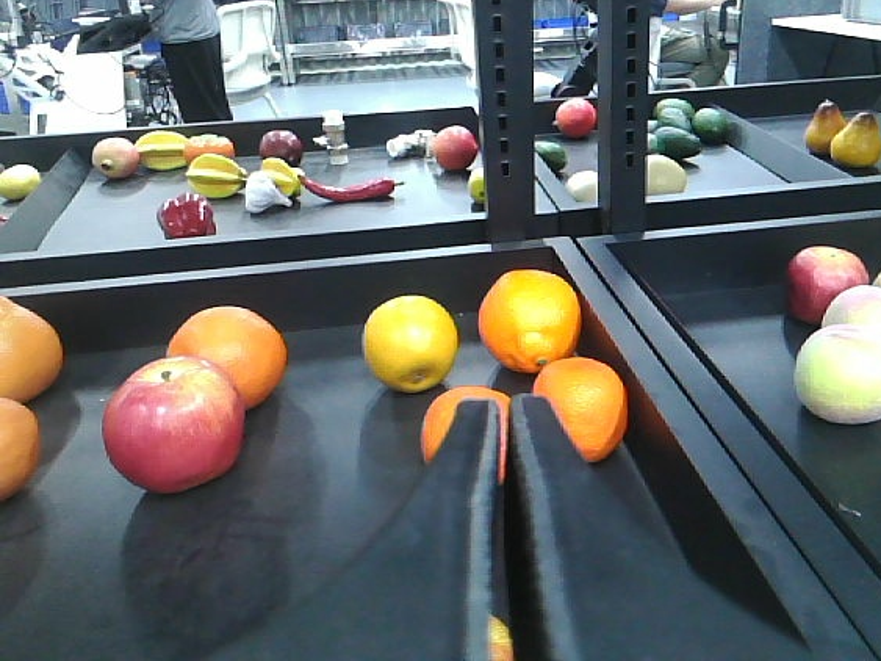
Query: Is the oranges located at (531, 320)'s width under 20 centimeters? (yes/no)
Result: Yes.
